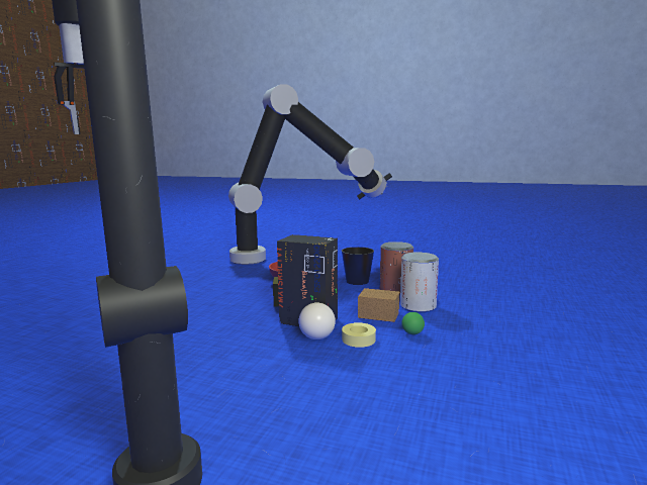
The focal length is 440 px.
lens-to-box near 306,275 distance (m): 0.801
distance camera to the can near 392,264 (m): 0.977
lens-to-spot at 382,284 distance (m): 1.006
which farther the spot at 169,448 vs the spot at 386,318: spot at 386,318
